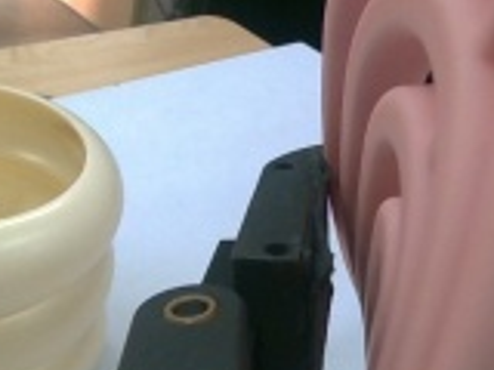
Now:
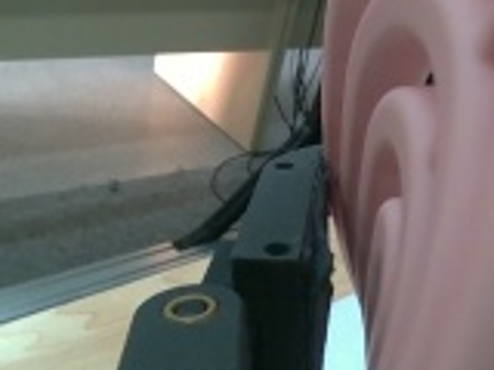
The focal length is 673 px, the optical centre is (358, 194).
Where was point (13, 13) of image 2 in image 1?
out of view
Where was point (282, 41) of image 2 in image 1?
out of view
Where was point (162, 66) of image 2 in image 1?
out of view
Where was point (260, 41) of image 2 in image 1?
out of view
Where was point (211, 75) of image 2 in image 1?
out of view
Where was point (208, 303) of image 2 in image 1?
on the gripper
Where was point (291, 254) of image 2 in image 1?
on the gripper
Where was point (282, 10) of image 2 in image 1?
out of view
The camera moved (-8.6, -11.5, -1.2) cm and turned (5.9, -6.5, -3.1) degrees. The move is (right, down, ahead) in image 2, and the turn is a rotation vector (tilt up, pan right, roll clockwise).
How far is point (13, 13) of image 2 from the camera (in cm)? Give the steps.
Same point in image 1: out of view, so can't triangulate
Depth: about 137.3 cm
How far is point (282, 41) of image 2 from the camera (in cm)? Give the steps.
Same point in image 1: out of view, so can't triangulate
Depth: about 186.7 cm
